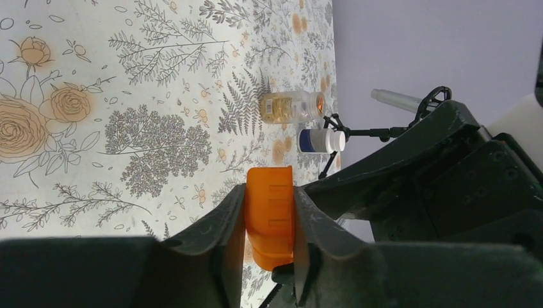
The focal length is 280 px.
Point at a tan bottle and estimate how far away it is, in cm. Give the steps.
Location: (291, 106)
Edges: (260, 110), (325, 104)
Apparent size = √((325 − 260)² + (110 − 104)²) = 65 px
Physical size ≈ 10.2 cm
Depth = focal length × physical size ÷ apparent size = 280 × 10.2 ÷ 65 = 43.9 cm
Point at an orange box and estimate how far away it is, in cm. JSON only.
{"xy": [270, 221], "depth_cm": 12.5}
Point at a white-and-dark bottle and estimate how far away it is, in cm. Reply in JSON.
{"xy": [321, 140], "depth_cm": 53.7}
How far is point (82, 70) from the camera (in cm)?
21.6
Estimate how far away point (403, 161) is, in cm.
15.1
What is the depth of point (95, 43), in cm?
22.4
